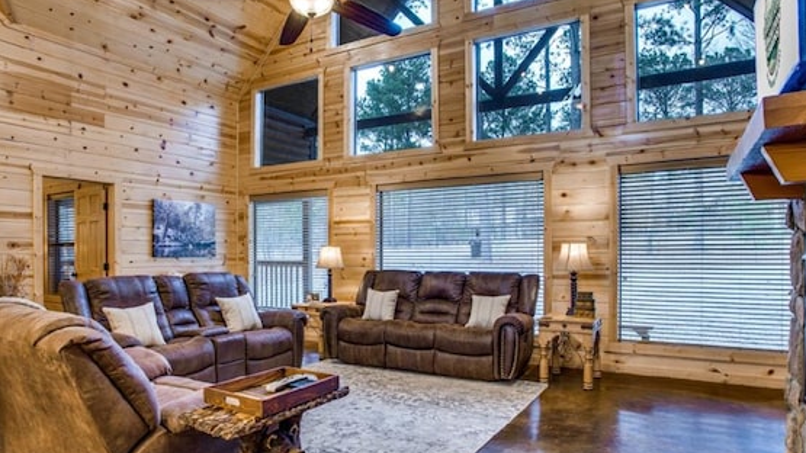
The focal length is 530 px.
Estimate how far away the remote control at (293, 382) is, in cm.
215.0
